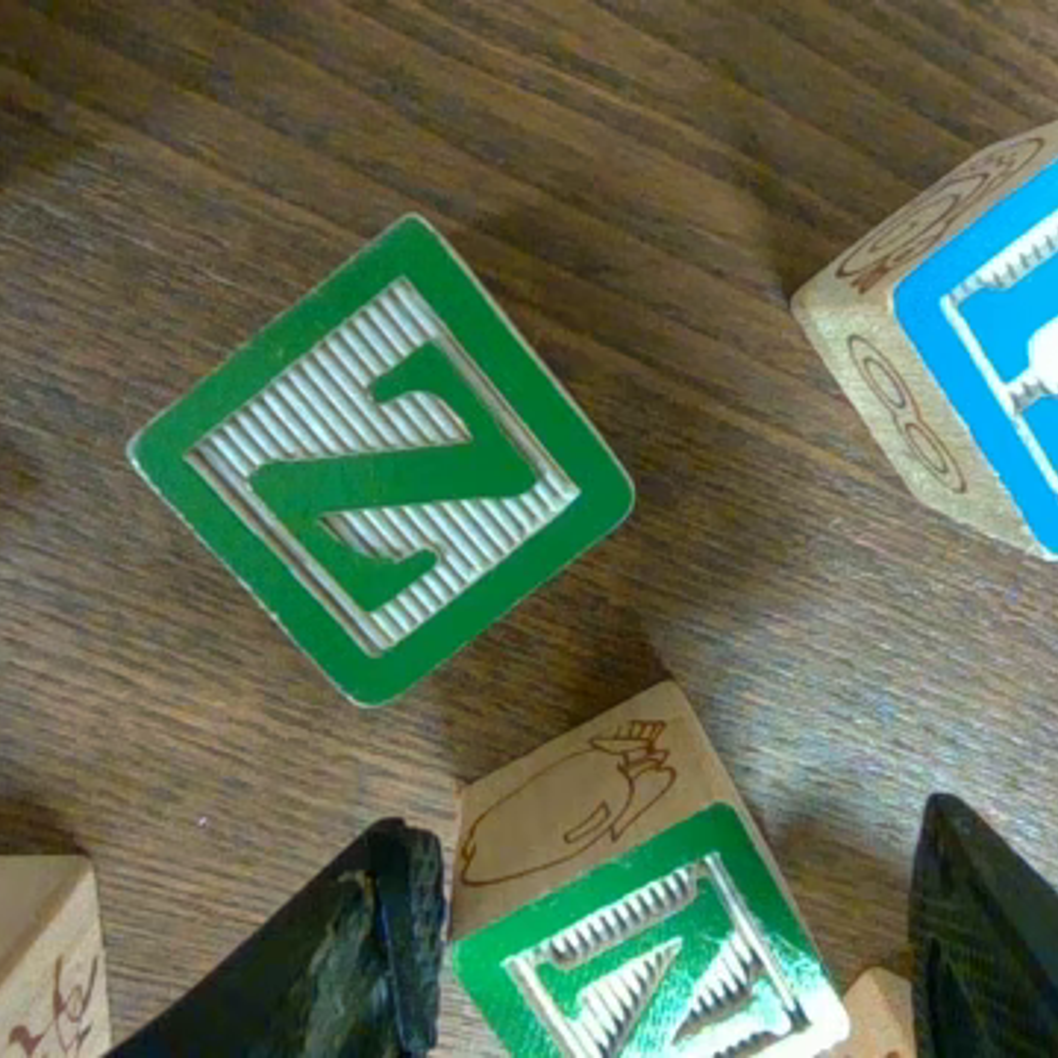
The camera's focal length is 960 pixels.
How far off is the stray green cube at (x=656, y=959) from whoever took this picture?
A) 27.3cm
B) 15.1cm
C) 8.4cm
C) 8.4cm
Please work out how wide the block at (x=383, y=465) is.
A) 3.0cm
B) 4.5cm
A) 3.0cm
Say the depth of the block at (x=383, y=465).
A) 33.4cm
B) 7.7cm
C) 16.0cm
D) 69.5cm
B) 7.7cm
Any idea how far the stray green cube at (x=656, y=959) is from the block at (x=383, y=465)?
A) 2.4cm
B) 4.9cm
B) 4.9cm
